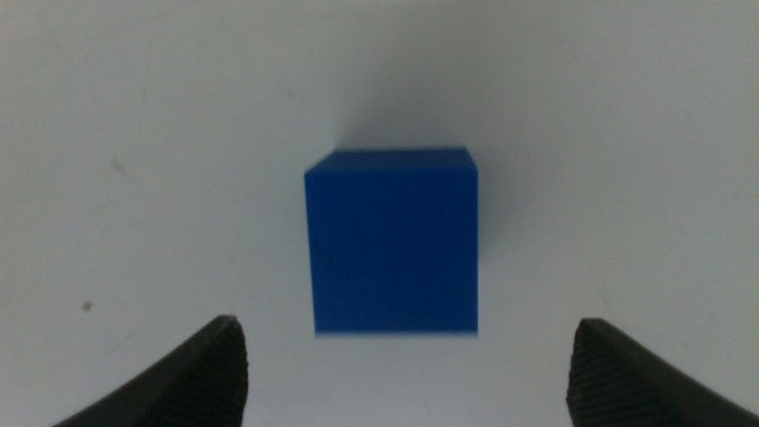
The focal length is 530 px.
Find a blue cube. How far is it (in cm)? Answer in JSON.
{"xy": [391, 197], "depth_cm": 15.0}
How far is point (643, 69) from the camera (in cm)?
18.4
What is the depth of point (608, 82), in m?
0.186
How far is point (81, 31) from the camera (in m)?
0.197
